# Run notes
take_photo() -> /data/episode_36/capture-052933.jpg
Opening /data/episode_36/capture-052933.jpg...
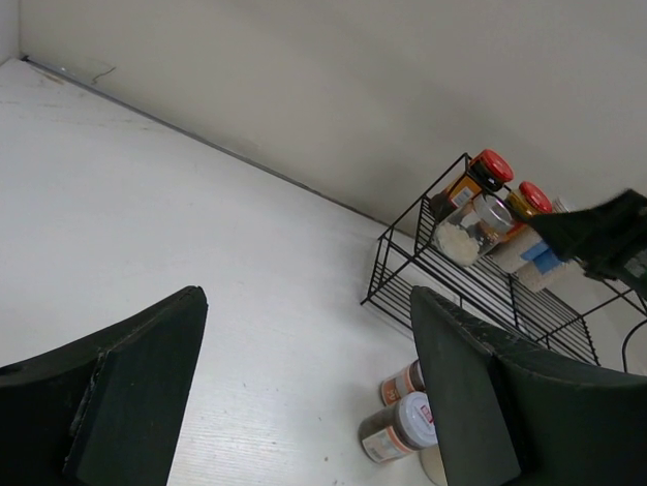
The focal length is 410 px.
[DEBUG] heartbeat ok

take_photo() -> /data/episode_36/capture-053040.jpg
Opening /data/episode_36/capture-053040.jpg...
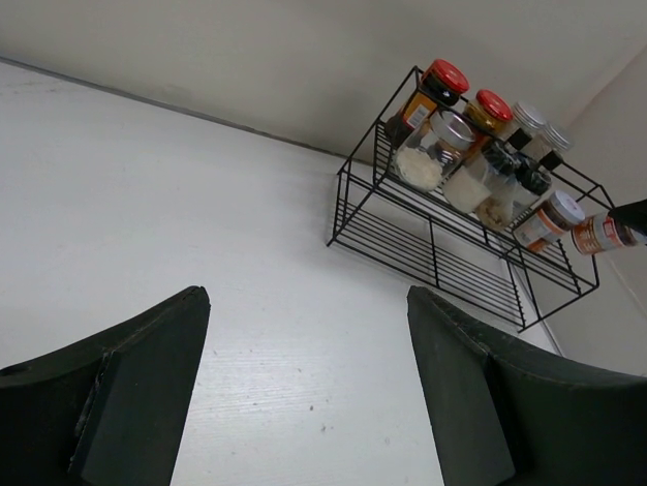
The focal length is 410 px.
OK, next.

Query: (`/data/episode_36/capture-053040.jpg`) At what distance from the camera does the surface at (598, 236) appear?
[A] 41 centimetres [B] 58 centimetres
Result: [B]
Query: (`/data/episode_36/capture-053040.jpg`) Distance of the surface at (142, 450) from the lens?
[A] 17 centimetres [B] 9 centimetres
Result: [B]
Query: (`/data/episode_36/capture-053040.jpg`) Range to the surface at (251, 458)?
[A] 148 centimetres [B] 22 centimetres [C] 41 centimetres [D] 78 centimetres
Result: [C]
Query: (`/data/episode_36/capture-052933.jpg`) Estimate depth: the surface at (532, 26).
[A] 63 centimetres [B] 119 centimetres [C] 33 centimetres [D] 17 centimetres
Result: [A]
